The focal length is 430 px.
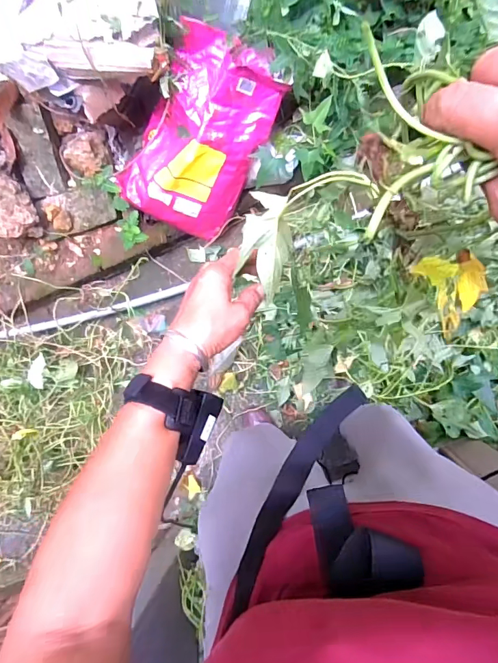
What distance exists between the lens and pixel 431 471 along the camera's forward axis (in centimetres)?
49.1

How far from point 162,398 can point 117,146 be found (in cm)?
106.0

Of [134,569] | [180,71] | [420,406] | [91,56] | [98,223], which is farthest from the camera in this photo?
[98,223]

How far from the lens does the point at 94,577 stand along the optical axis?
11.06 inches

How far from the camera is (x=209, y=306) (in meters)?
0.390

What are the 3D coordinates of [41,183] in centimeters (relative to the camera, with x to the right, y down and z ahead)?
(-58.4, -41.6, 119.5)

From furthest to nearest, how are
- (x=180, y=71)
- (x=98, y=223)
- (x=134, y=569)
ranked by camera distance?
(x=98, y=223) → (x=180, y=71) → (x=134, y=569)

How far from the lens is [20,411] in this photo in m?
1.266

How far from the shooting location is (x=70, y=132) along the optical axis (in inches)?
45.80

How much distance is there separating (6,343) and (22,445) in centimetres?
30.8

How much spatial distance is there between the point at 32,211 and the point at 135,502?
1.077 metres

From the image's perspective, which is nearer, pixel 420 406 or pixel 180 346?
pixel 180 346

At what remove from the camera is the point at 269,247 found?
371 millimetres

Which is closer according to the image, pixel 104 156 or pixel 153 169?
pixel 153 169

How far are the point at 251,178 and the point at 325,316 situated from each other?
0.412 meters

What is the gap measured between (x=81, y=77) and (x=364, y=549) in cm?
99.1

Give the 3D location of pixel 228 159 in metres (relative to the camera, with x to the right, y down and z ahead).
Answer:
(-0.049, -0.420, 1.038)

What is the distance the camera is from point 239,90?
36.30 inches

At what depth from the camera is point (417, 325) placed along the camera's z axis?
109.3cm

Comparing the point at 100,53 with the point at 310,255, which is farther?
the point at 310,255

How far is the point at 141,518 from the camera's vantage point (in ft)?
1.029

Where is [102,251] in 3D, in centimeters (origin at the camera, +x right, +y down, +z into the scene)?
(-42.7, -23.3, 124.3)

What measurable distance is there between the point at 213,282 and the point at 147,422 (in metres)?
0.141
